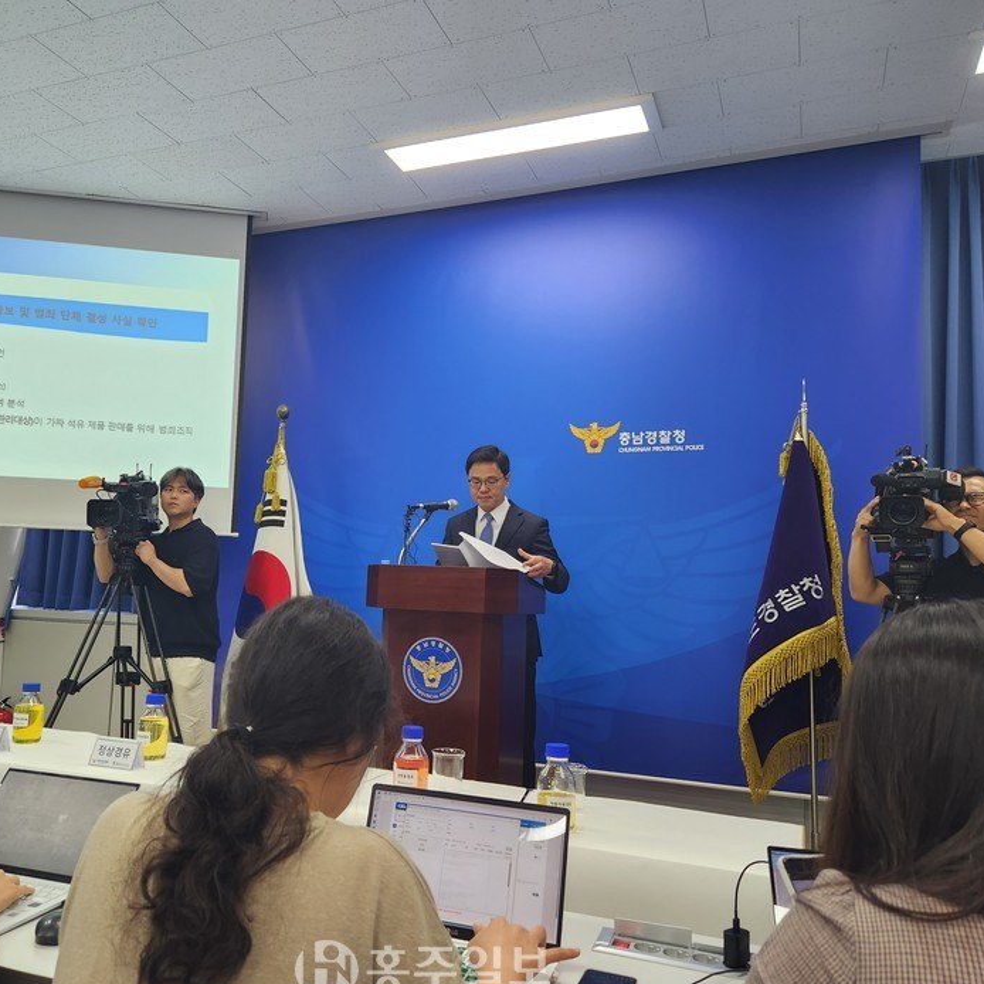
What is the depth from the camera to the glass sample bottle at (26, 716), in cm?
283.7
